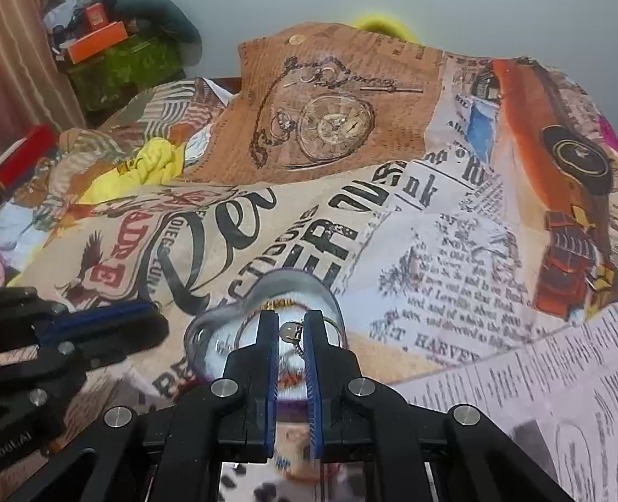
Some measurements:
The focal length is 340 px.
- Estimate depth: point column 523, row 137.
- Roughly 46.8 cm from the viewpoint.
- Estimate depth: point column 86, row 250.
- It's roughly 31.8 cm from the lens.
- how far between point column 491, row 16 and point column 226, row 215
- The distance is about 127.3 cm.
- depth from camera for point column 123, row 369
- It's 21.2 cm away.
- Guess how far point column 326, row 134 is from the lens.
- 52.0 cm from the camera.
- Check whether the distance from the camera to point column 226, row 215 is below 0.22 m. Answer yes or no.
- no
